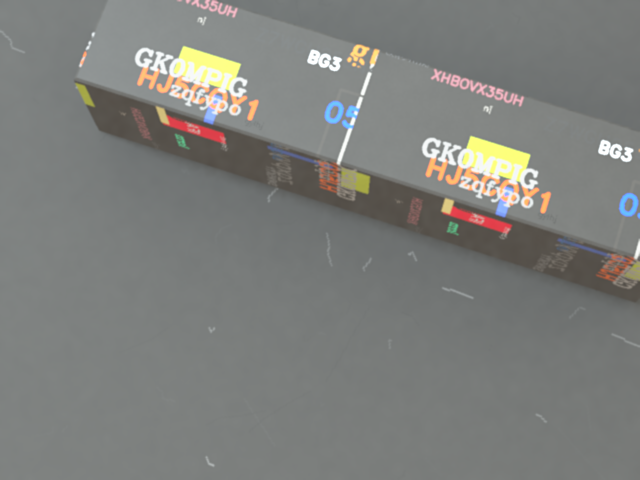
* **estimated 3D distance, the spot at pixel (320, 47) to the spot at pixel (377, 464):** 13.0cm
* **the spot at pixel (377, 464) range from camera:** 41.4cm
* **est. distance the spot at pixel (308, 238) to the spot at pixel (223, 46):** 7.1cm
